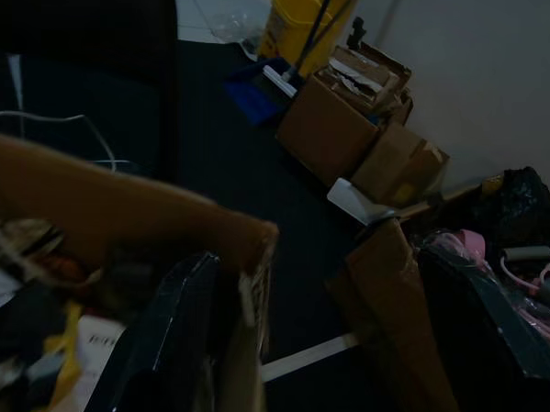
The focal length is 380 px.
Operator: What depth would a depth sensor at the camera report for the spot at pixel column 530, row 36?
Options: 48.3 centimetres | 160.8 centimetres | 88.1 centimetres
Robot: 88.1 centimetres
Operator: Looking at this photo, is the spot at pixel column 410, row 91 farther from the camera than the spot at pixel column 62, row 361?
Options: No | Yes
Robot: Yes
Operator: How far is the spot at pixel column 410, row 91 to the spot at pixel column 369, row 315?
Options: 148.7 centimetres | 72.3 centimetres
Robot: 72.3 centimetres
